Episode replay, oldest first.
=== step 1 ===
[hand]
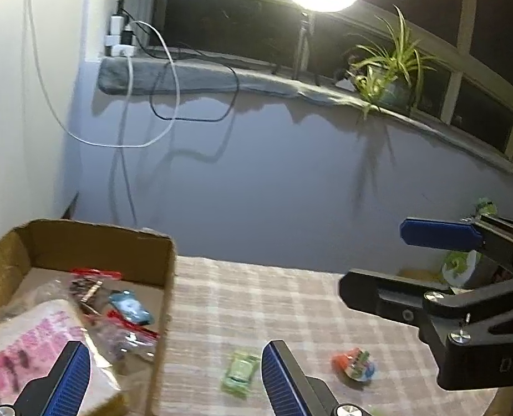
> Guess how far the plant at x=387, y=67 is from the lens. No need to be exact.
approximately 761 millimeters
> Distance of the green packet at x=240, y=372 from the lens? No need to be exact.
approximately 270 millimeters
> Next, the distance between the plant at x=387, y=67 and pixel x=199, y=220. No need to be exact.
approximately 624 millimeters
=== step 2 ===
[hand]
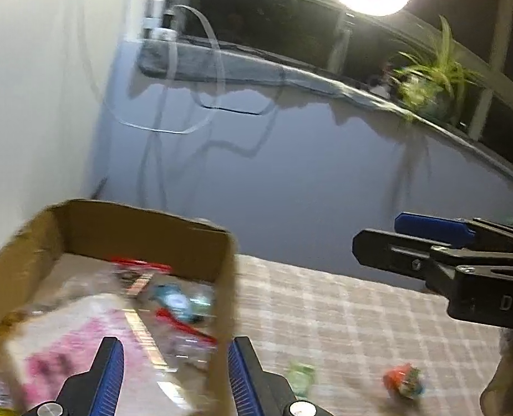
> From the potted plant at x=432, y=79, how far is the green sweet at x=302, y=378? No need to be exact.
approximately 771 millimeters
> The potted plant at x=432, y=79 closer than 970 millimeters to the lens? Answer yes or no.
yes
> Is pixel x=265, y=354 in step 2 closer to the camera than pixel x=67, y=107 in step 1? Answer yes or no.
yes
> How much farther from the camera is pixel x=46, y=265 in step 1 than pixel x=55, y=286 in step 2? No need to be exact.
64 millimeters
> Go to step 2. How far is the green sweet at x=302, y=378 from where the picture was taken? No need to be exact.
approximately 251 millimeters
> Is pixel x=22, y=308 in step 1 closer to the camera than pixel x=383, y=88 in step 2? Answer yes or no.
yes
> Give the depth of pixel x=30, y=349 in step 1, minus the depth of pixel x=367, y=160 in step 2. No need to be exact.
-625 millimeters
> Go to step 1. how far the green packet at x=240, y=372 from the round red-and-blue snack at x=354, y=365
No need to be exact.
approximately 112 millimeters
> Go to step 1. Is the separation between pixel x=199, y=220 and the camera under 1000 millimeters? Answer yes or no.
yes
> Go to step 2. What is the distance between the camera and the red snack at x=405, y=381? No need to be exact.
approximately 264 millimeters
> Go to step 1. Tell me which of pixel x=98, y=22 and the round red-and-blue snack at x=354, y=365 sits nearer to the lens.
the round red-and-blue snack at x=354, y=365
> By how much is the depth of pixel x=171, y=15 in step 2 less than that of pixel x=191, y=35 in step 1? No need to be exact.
580 millimeters
